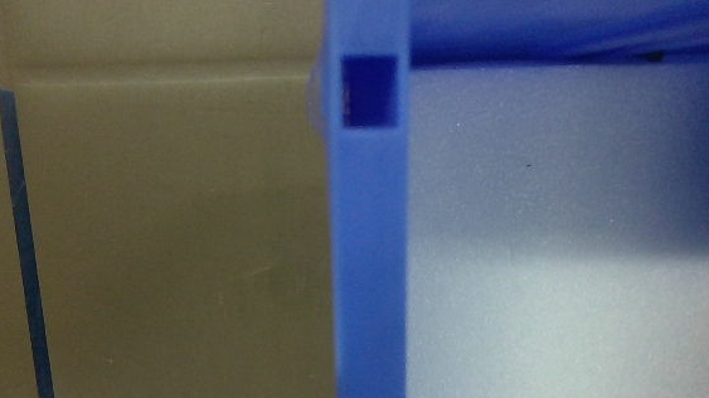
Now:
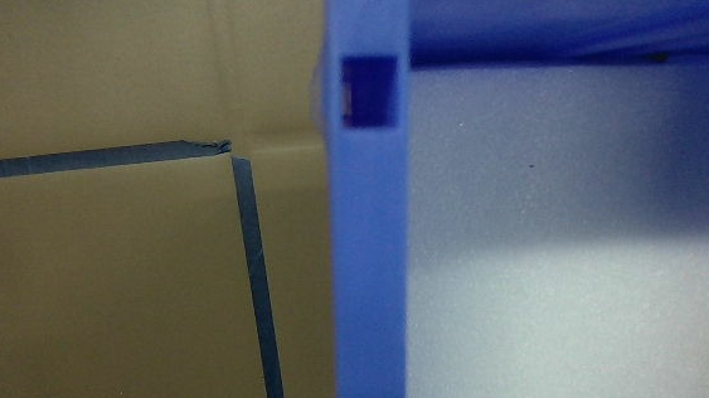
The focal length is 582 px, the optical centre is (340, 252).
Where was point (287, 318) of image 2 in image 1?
[49, 250]
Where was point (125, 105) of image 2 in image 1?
out of view
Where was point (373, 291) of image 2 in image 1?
moved
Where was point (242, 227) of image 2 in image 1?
[6, 158]
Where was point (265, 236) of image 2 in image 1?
[28, 168]
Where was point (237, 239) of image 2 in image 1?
[1, 170]
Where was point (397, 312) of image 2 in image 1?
moved
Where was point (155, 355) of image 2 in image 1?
out of view
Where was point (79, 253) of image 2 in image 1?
out of view
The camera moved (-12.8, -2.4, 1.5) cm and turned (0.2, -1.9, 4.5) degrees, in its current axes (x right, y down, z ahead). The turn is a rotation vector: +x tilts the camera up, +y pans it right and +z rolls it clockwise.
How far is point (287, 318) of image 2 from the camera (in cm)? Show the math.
Match in image 1: (49, 250)
Lens distortion: small
With the camera's turn undone = (49, 250) rotated by (-0.2, 1.9, -4.5) degrees = (74, 274)
Parallax in x = 74 − 287 = -213 px
Pixels from centre = 74 − 340 = -266 px
Depth = (focal length × move right − pixels from centre × move ahead) ÷ parallax = (582 × (-12.8) − (-266) × 1.5) ÷ (-213) = (-7449.6 − (-399)) ÷ (-213) = -7050.6 ÷ (-213) = 33.1 cm
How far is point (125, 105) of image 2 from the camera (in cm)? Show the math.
Match in image 1: out of view, so can't triangulate
Depth by eye ≈ 31.5 cm
